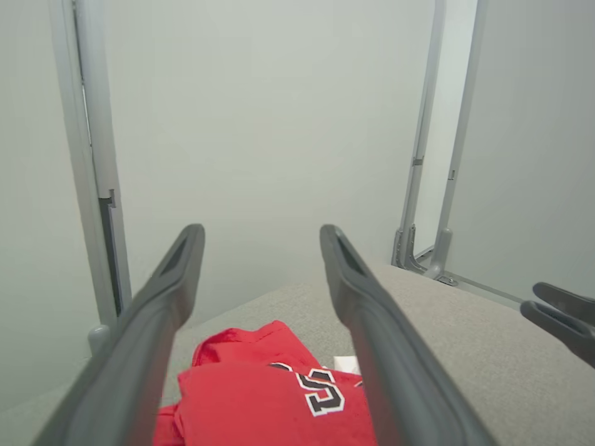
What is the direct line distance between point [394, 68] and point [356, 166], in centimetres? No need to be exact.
32
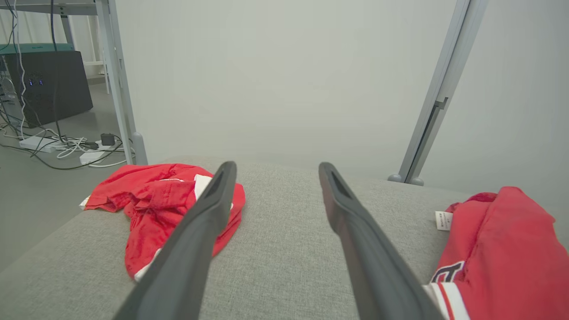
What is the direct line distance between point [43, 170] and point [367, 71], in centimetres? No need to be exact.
151
